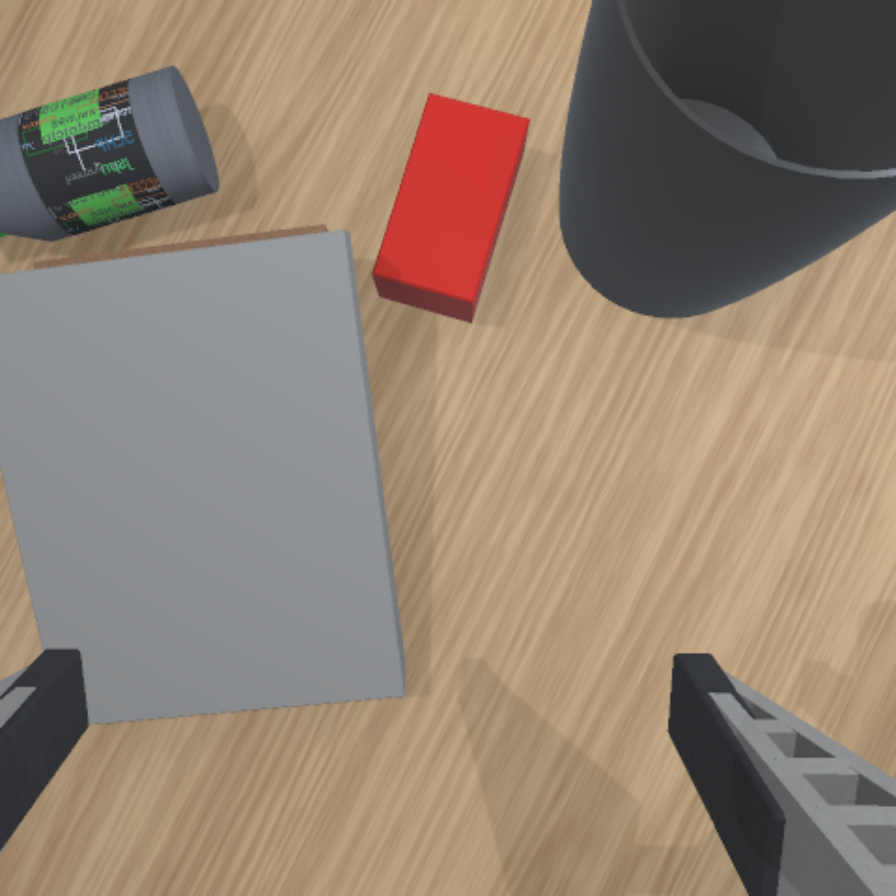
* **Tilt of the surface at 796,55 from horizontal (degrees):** 86
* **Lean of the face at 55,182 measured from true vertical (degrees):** 54
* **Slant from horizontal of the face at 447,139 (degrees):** 0
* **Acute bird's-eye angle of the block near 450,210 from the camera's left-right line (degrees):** 73
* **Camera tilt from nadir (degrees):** 5
